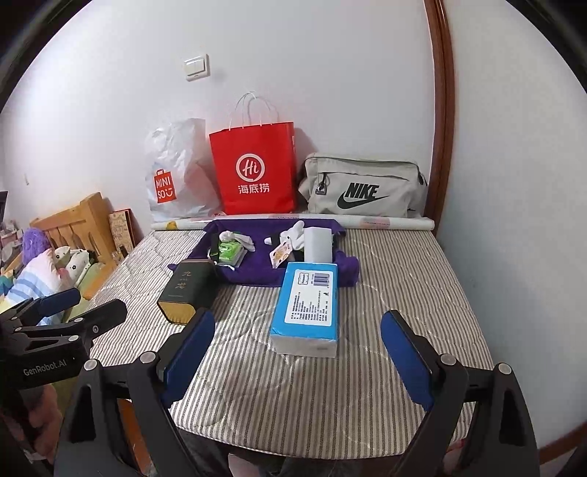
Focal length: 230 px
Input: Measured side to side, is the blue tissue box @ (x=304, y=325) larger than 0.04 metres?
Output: yes
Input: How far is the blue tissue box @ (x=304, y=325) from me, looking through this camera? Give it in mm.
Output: 292 millimetres
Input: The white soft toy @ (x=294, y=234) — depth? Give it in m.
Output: 0.498 metres
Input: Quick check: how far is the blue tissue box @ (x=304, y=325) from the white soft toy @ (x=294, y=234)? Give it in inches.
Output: 9.7 inches
